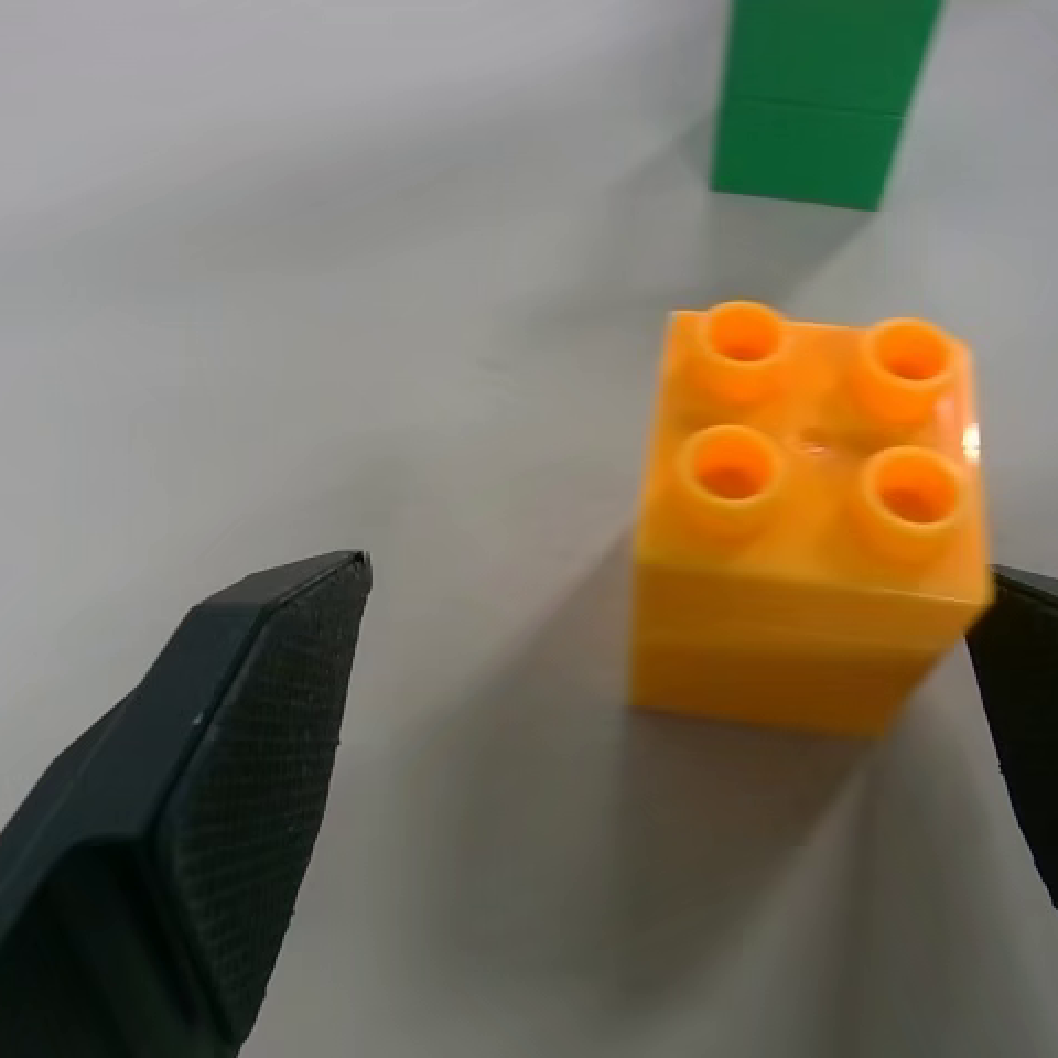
What width must the gripper clear to close on the yellow-orange cube at (x=814, y=516)? Round it.
Answer:
3cm
Whats the length of the yellow-orange cube at (x=814, y=516)
Round it.
Answer:
5cm
Camera distance of the yellow-orange cube at (x=814, y=516)? Round it.
Answer:
8cm
